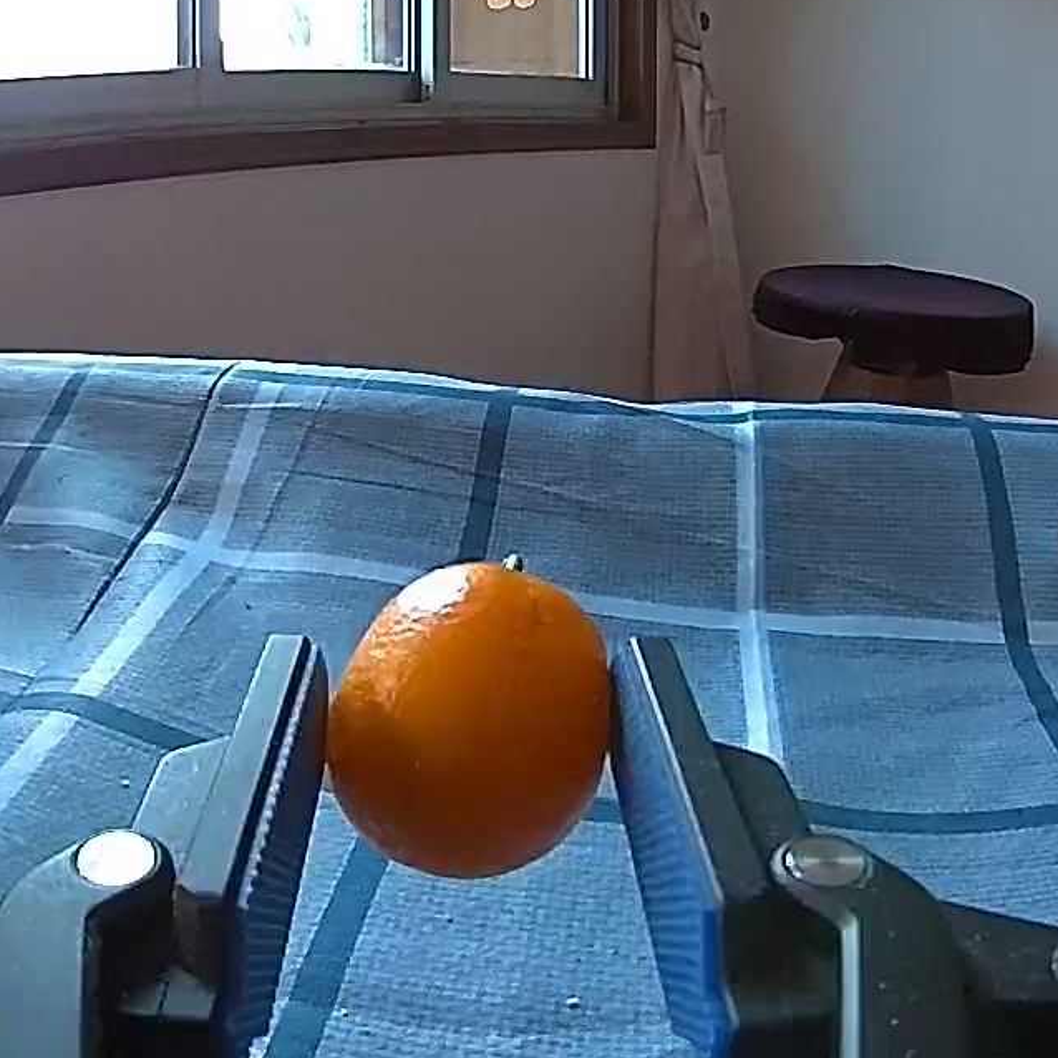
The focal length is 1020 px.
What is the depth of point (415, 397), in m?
0.439
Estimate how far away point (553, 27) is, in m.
2.247
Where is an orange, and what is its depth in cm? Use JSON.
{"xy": [470, 720], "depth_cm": 11.0}
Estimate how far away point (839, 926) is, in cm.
6.8
